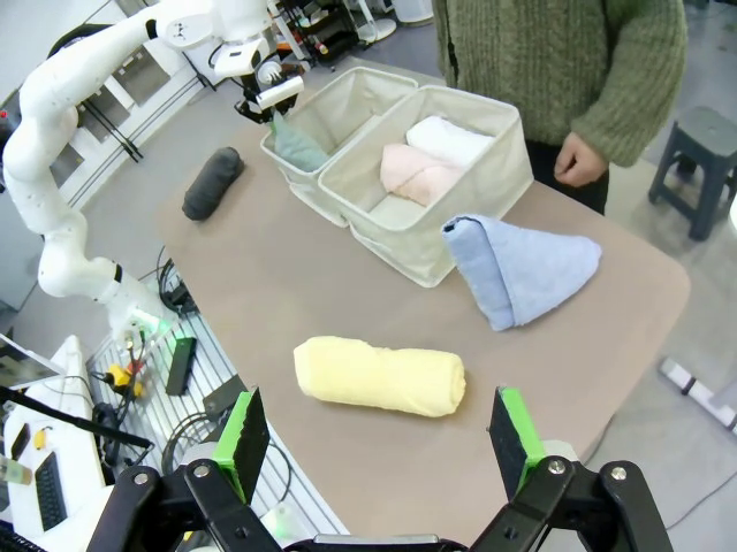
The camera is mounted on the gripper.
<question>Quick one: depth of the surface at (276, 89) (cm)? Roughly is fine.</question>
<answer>~59 cm</answer>
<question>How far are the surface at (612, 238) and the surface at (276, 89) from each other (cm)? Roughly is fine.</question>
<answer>~57 cm</answer>
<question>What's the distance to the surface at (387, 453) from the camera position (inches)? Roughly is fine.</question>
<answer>~21 in</answer>
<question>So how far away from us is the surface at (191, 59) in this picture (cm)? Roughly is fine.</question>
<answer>~338 cm</answer>
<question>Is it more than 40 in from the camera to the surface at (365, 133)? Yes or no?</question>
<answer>no</answer>
